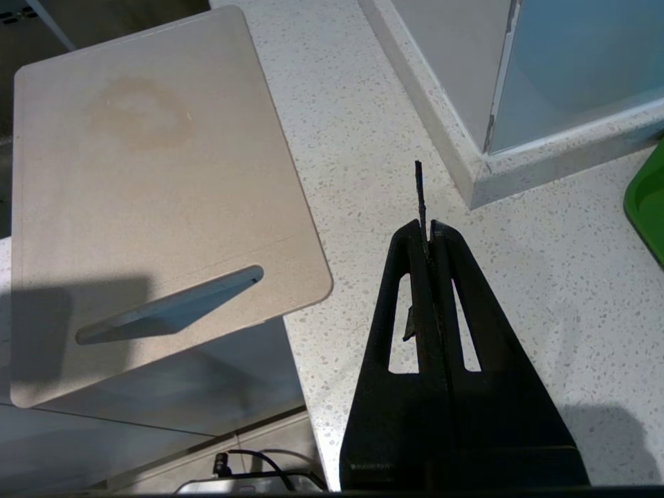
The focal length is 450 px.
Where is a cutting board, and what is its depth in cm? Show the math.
Pixel: (149, 201)
Edges: (11, 242), (288, 148)
Span in the image = sqrt((288 - 11)^2 + (242 - 148)^2) = 293 px
Physical span: about 24.7 cm
Depth = focal length * physical span / span in the image = 450 * 24.7 / 293 = 37.9 cm
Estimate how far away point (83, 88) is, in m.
0.460
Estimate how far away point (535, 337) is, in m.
0.330
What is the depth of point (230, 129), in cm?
42.9
